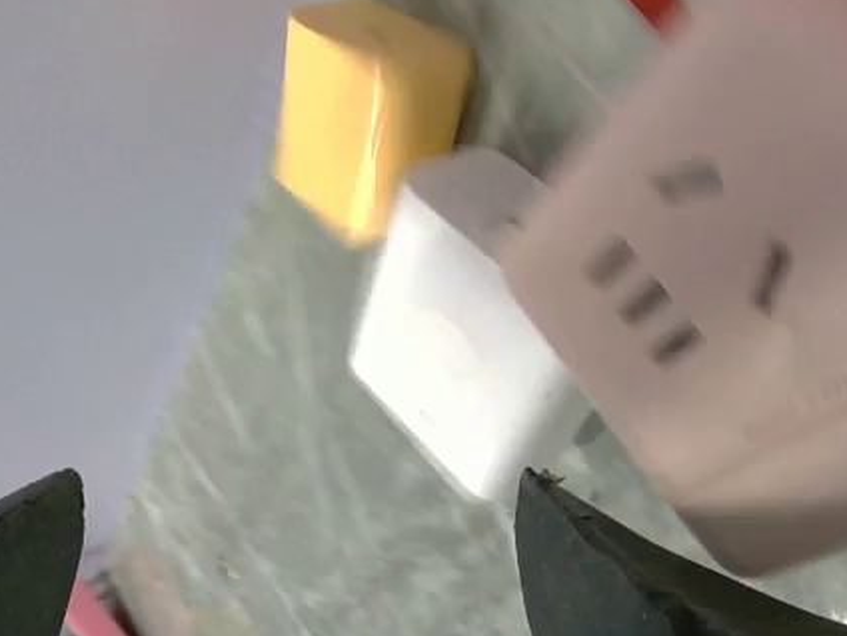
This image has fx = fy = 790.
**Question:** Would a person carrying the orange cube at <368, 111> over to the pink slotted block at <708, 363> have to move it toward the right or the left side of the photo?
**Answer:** Right.

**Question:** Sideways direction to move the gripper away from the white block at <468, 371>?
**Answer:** Left.

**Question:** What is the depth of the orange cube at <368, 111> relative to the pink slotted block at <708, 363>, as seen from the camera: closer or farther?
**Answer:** Farther.

